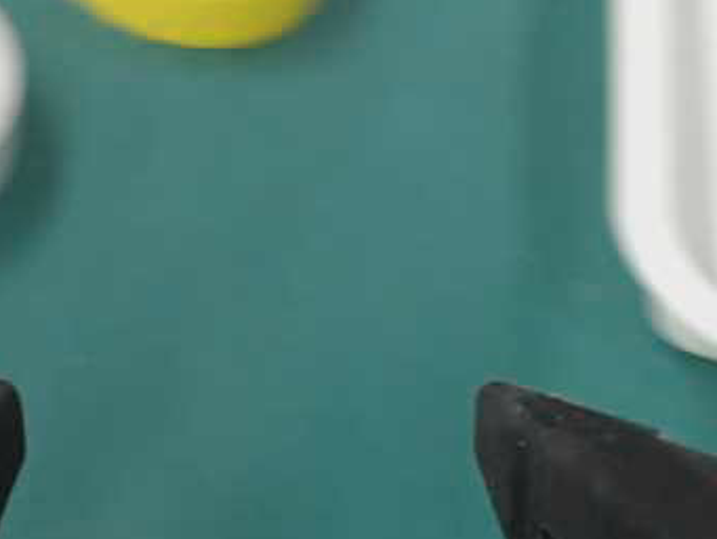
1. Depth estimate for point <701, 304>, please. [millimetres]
Point <701, 304> appears at a camera distance of 293 millimeters.
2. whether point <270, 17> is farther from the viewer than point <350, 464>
Yep
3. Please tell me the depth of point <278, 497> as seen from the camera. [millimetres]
The z-distance from the camera to point <278, 497> is 286 millimeters.
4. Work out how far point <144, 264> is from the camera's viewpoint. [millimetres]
The distance from the camera to point <144, 264> comes out to 310 millimeters.
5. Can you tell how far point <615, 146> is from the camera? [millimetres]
From where the picture was taken, point <615, 146> is about 366 millimeters away.
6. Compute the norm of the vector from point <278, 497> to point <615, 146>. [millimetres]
A string stretched from point <278, 497> to point <615, 146> would measure 141 millimeters.
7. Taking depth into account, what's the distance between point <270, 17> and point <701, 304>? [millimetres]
distance from point <270, 17> to point <701, 304> is roughly 132 millimeters
